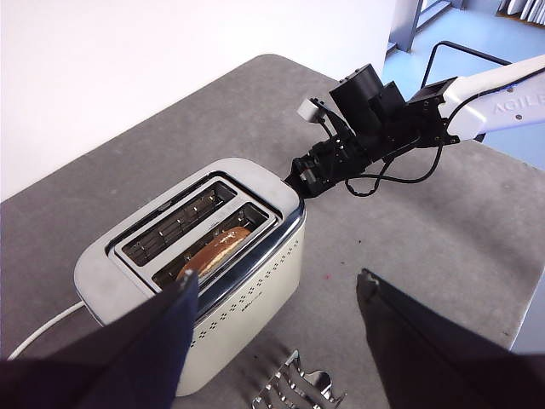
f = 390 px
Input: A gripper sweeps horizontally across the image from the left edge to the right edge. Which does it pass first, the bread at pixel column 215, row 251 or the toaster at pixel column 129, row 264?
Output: the toaster
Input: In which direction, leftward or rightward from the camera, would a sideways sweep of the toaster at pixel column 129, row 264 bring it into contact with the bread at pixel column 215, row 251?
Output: rightward
